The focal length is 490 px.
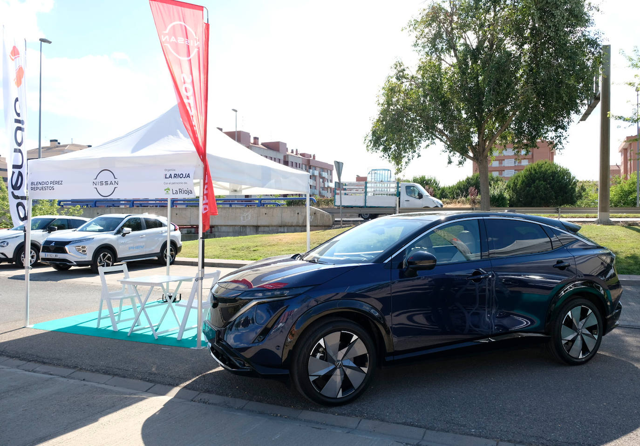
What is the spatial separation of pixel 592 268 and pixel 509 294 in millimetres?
1163

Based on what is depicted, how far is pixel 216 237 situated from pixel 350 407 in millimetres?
21847

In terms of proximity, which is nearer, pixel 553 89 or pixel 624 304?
pixel 624 304

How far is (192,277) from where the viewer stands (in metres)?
6.44

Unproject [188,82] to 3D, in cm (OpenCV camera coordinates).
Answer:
(-155, -166, 583)

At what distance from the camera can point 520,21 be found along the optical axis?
15758 millimetres

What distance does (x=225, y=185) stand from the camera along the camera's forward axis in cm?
1057

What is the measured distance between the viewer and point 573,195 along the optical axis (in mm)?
46781

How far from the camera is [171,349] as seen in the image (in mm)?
5680

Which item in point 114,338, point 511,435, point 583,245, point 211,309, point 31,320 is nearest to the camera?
point 511,435

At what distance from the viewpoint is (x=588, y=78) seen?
1608 cm

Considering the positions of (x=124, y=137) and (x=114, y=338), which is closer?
(x=114, y=338)

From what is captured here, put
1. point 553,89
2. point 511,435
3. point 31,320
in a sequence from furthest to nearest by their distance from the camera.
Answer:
1. point 553,89
2. point 31,320
3. point 511,435

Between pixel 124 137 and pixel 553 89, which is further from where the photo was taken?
pixel 553 89

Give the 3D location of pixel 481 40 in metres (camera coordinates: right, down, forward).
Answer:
(5.52, -6.20, 16.81)

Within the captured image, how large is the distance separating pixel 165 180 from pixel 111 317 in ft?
6.28

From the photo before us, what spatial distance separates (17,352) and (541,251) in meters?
5.81

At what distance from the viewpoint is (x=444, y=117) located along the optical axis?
17.6 m

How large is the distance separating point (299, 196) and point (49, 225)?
18677mm

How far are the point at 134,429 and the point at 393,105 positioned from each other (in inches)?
655

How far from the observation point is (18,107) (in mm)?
7199

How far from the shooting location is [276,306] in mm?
3871

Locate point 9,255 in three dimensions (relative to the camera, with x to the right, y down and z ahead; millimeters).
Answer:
(-9132, 952, 14500)
